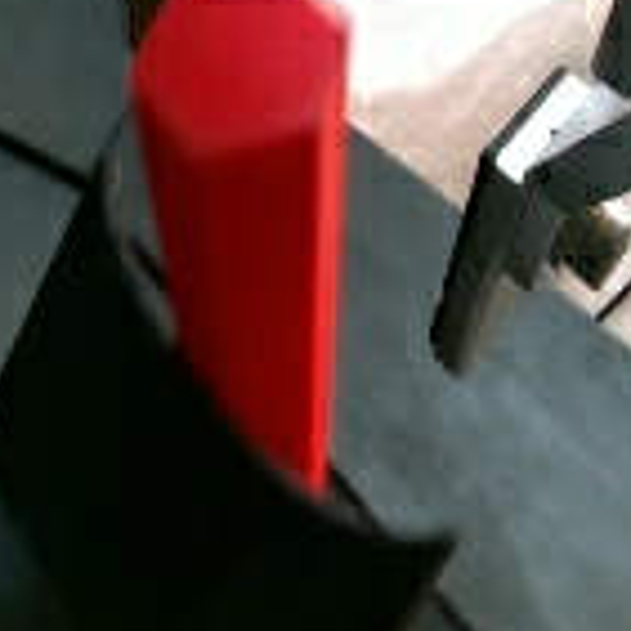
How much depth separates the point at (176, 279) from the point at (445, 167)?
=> Roughly 470 mm.
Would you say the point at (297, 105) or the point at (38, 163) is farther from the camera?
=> The point at (38, 163).
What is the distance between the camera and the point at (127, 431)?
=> Roughly 171 mm.
